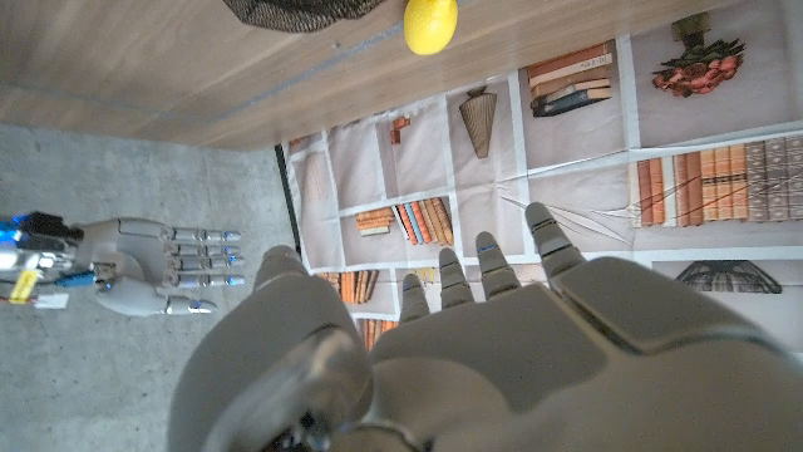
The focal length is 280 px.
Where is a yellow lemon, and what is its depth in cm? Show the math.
Pixel: (430, 25)
Edge pixels: (404, 28), (456, 28)
Apparent size = 456 - 404 = 52 px
True size ≈ 5.9 cm
Distance from the camera = focal length * true size / apparent size = 280 * 5.9 / 52 = 31.8 cm
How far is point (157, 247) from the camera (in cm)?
38.1
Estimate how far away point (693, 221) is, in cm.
43.8
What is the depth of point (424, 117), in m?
0.652
